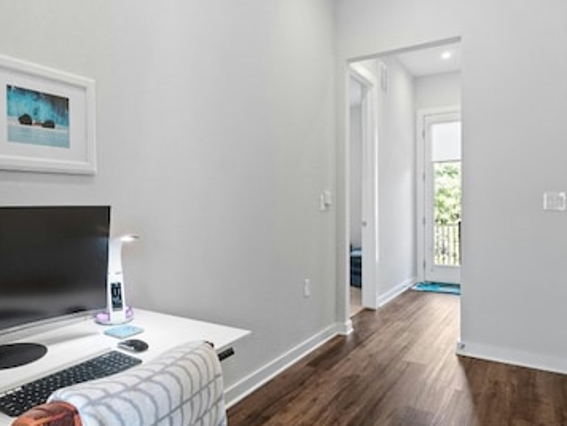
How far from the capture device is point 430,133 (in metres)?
6.33

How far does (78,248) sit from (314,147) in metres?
2.38

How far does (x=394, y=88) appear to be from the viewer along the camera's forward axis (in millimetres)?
5560

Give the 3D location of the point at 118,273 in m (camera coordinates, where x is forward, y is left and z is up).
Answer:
(1.61, 0.65, -0.24)

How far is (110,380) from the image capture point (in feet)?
1.93

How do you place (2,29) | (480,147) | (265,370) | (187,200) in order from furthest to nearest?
(480,147) > (265,370) > (187,200) > (2,29)

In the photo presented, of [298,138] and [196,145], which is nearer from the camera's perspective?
[196,145]

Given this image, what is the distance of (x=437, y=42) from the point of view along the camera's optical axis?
3.56 metres

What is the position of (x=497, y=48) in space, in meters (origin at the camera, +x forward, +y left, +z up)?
(3.38, -1.51, 1.18)

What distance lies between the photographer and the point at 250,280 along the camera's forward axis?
2.70 m

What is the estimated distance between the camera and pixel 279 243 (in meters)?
3.02

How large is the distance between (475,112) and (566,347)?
68.1 inches

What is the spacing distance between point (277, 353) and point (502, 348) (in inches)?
65.3

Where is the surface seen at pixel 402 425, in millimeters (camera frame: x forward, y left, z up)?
(2396, -601, -1114)

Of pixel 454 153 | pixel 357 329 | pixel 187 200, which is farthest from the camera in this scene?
pixel 454 153

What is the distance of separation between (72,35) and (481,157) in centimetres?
295

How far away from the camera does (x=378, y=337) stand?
12.7ft

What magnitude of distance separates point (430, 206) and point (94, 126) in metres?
5.49

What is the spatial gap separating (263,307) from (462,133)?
204 cm

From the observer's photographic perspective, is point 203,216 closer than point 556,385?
Yes

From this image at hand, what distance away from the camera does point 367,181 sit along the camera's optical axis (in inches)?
186

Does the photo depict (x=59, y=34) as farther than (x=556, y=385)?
No

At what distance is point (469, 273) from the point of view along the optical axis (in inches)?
138
